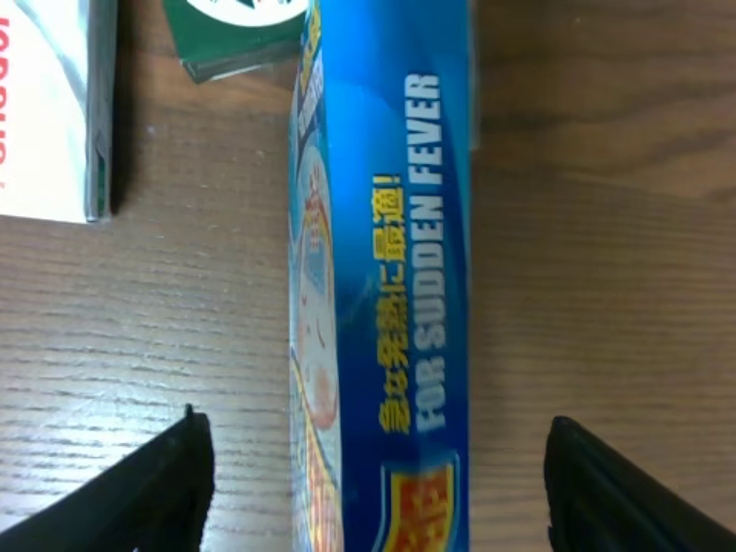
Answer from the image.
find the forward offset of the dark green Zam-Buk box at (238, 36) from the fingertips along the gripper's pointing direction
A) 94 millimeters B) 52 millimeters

A) 94 millimeters

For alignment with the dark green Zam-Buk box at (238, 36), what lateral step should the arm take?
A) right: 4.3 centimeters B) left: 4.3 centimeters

B) left: 4.3 centimeters

